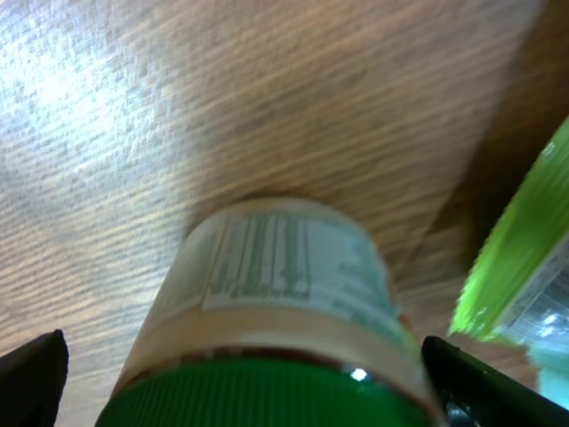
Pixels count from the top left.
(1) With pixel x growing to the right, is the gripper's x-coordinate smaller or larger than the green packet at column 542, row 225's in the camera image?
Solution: smaller
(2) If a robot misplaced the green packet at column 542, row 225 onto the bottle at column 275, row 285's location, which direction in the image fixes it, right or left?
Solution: right
